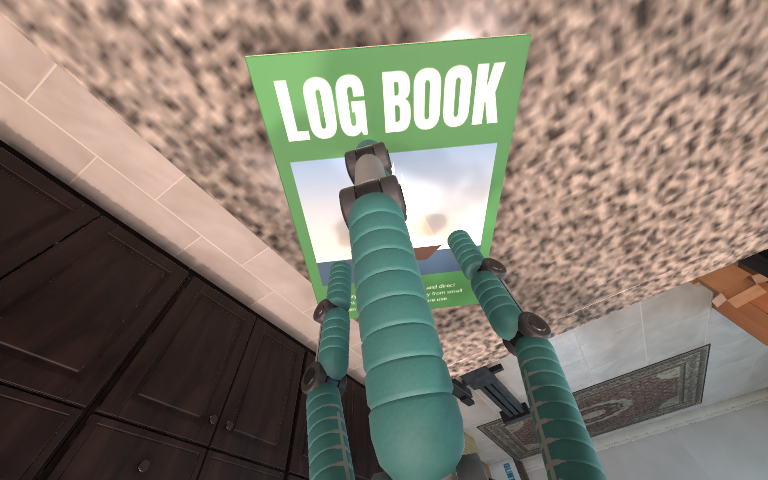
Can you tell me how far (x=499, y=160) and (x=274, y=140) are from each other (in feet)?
0.500

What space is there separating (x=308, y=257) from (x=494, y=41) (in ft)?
0.627

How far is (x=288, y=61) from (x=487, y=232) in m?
0.184

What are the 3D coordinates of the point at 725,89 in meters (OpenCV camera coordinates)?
(0.256, -0.113, 0.204)

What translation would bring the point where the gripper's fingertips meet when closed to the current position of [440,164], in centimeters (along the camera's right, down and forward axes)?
(3.4, -4.9, 1.4)

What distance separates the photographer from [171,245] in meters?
1.269

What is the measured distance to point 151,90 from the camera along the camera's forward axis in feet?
0.563

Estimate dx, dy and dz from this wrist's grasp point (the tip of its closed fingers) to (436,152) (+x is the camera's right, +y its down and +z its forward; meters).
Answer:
(0.031, -0.055, 0.009)

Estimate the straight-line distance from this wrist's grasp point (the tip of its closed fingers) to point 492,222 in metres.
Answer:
0.096

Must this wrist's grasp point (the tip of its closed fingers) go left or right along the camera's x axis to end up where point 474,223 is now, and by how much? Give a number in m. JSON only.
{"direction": "right", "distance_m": 0.068}

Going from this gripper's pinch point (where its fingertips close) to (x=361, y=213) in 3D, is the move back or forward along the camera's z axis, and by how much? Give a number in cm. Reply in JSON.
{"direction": "back", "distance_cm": 10.6}

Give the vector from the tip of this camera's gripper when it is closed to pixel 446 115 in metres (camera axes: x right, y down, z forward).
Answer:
(0.035, -0.075, -0.003)

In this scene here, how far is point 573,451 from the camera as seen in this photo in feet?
0.271

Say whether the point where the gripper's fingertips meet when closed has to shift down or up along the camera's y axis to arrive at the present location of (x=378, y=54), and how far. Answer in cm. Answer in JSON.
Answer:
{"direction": "up", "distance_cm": 9.9}

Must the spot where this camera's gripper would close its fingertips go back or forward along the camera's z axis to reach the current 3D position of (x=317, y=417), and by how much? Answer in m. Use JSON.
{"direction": "back", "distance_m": 0.062}

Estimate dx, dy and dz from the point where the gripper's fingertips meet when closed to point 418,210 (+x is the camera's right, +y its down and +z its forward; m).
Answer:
(0.021, -0.018, 0.033)

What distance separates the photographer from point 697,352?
2293 mm

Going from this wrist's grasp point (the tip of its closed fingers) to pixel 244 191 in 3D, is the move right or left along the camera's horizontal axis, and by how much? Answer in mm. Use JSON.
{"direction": "left", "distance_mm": 115}

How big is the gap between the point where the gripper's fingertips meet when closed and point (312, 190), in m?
0.066

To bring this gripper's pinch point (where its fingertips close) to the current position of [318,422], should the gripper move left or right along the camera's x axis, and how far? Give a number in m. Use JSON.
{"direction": "left", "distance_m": 0.032}
